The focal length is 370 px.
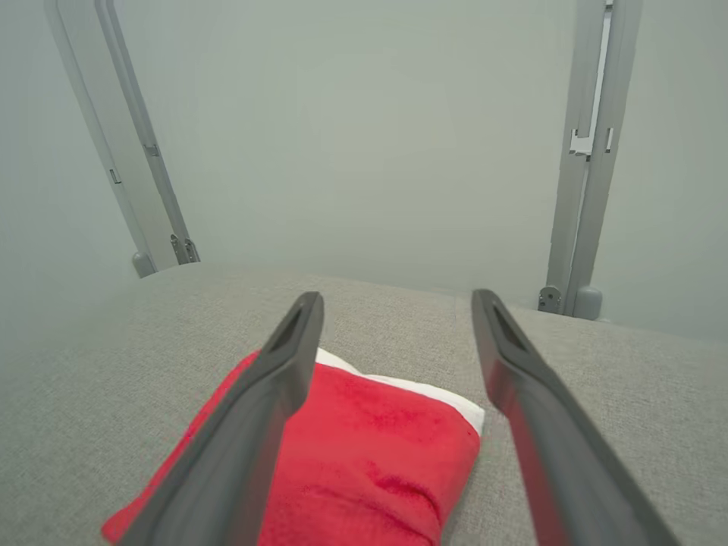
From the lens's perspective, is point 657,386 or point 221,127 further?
point 221,127

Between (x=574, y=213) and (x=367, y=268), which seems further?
(x=367, y=268)

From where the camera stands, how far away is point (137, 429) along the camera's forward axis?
11.25 inches

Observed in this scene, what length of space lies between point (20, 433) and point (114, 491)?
0.423ft

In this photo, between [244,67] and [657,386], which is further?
[244,67]

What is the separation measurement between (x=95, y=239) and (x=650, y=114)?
1051 millimetres

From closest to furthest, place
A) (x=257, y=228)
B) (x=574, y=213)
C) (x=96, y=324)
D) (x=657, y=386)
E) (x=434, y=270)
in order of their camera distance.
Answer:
(x=657, y=386) → (x=96, y=324) → (x=574, y=213) → (x=434, y=270) → (x=257, y=228)

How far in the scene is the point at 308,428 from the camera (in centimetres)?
21.4

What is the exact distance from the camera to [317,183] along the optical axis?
29.86 inches

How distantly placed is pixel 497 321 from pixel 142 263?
1.018 meters

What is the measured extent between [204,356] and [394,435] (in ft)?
0.751

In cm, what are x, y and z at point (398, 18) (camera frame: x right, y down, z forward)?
(5.3, -38.8, 56.1)

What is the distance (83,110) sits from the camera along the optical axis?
0.795 metres

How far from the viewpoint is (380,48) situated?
592mm

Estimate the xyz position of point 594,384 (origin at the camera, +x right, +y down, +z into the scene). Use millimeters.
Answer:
(168, 81, 262)

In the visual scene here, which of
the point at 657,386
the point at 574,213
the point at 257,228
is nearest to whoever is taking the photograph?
the point at 657,386

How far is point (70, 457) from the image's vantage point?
27.1cm

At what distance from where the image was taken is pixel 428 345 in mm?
328

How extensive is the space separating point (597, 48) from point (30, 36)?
0.976m

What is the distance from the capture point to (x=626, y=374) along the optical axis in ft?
0.882

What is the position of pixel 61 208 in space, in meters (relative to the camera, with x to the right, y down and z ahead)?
(-0.622, -0.134, 0.783)

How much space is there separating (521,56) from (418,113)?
0.553 feet

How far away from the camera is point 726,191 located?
45.5 centimetres
